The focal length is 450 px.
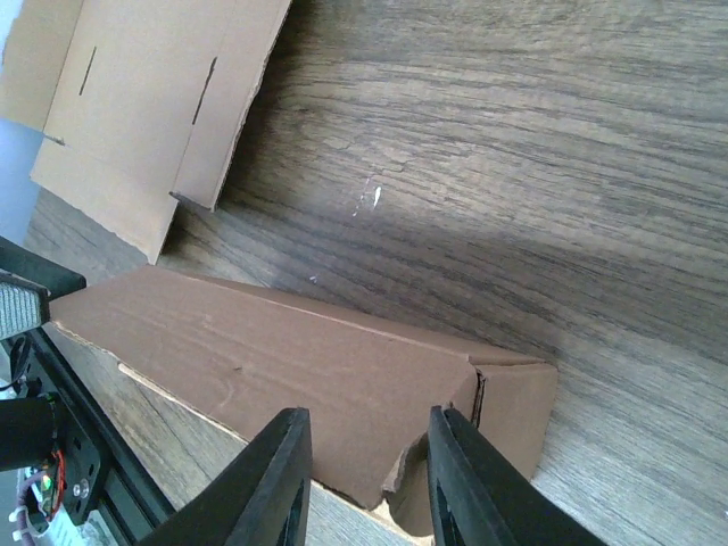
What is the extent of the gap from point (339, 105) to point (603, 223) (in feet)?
0.58

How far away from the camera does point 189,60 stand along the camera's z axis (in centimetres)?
39.6

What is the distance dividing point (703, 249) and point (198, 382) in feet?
0.61

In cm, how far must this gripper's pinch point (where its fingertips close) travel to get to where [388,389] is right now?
2.2

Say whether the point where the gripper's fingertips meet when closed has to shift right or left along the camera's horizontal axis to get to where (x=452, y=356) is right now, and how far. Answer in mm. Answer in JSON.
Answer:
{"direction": "right", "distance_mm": 24}

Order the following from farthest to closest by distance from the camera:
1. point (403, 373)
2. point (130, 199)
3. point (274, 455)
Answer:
point (130, 199) → point (403, 373) → point (274, 455)

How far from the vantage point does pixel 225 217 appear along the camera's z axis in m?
0.34

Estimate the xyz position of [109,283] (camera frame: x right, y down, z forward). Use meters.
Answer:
(-0.115, 0.005, 0.201)

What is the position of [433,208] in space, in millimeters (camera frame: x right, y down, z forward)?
(38, -34, 235)

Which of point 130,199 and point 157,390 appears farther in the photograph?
point 130,199

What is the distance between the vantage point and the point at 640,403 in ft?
0.56

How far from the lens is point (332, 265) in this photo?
269 millimetres

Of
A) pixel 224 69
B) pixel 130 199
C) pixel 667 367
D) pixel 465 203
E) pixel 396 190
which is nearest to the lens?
pixel 667 367

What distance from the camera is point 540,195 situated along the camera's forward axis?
0.670 feet

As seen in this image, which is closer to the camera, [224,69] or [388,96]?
[388,96]

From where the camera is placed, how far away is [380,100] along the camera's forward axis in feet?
0.87

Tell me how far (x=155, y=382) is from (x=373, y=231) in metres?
0.15

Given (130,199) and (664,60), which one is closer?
(664,60)

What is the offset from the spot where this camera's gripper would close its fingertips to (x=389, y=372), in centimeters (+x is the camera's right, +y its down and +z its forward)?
(0.6, -0.7, 2.8)

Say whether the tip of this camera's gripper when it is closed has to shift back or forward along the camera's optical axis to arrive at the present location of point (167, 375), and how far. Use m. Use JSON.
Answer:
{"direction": "forward", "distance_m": 0.038}

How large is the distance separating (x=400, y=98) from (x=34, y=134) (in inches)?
22.30

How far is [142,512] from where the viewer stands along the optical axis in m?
0.34

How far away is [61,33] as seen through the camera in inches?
21.66

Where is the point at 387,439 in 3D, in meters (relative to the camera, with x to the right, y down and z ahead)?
(0.006, 0.038, 0.101)

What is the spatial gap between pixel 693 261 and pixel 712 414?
56mm

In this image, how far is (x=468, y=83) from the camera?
9.24 inches

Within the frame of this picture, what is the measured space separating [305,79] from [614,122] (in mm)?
202
